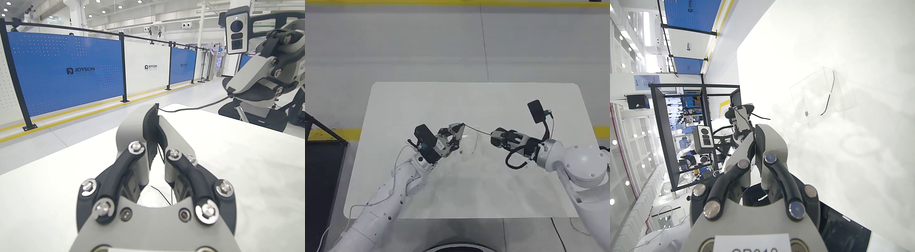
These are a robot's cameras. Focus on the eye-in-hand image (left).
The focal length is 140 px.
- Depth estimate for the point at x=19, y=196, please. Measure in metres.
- Roughly 0.265 m from the viewpoint.
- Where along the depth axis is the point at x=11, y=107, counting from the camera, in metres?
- Close to 1.419 m.
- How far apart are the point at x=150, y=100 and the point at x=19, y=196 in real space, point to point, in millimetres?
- My estimate is 2610 mm.
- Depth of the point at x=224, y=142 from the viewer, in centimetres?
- I'd estimate 44.4 cm.
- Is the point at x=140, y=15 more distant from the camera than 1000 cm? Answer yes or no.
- no
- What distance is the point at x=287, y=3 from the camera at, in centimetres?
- 352.4 cm from the camera.
